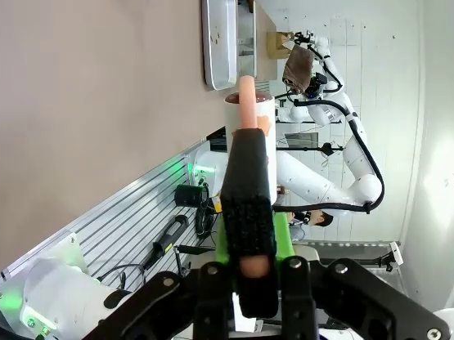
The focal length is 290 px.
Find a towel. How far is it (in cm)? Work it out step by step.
Position in the image: (295, 76)
Edge pixels: (285, 65), (310, 73)
Apparent size = √((310 - 285)² + (73 - 65)²) = 26 px
Real size ≈ 9.1 cm
Distance = focal length × real size / apparent size = 290 × 9.1 / 26 = 101.5 cm
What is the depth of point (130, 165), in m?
0.509
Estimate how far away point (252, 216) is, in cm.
10.3
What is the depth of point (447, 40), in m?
2.525
